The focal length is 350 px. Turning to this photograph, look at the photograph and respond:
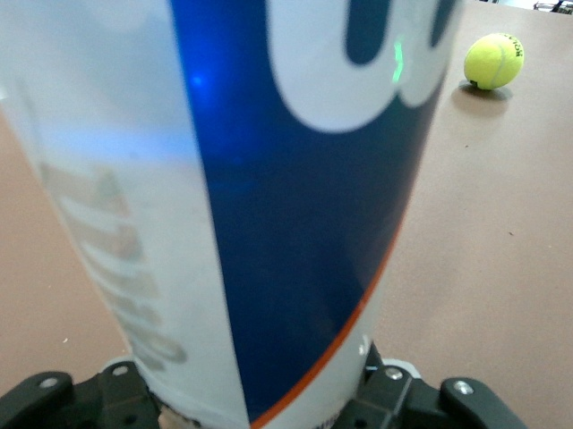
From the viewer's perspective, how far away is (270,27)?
44 mm

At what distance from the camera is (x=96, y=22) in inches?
1.51

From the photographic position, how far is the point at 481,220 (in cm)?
27.7

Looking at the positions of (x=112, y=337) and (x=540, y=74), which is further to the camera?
(x=540, y=74)

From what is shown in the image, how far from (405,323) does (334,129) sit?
0.184 meters

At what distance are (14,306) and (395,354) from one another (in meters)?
0.224

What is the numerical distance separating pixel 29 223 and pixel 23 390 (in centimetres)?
19.9

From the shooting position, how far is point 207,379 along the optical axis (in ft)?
0.198

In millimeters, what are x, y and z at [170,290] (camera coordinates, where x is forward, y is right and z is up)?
(51, -18, -11)

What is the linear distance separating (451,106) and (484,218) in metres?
0.212

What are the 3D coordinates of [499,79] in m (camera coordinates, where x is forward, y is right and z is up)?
(0.439, 0.268, 0.177)

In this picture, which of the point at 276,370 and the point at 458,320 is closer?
the point at 276,370

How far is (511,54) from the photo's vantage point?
0.420 meters

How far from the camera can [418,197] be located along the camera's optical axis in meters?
0.296

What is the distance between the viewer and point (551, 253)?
0.252 metres

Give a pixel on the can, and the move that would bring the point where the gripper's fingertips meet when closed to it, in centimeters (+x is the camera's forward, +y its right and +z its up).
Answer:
(269, 180), offset (-11.5, 0.7, 6.8)

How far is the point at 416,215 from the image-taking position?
0.915ft

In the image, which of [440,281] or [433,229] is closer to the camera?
[440,281]
